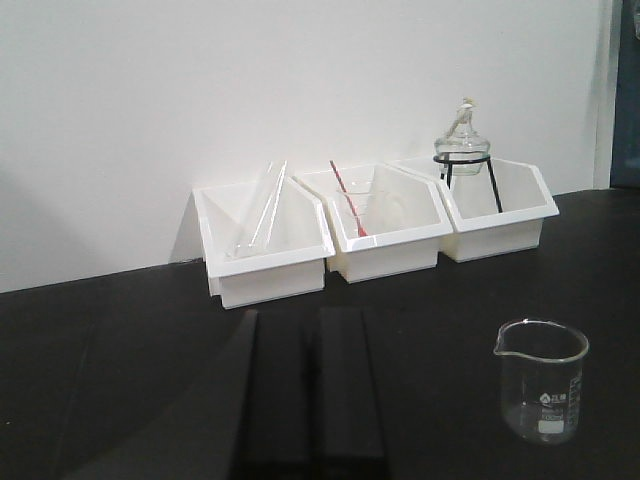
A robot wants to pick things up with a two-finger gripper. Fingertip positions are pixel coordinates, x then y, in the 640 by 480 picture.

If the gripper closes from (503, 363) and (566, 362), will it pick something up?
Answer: No

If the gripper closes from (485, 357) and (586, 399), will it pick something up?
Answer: Yes

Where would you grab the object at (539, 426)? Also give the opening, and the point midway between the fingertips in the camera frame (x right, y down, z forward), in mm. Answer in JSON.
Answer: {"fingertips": [[488, 352], [598, 386]], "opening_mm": 77, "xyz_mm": [172, 112, 369]}

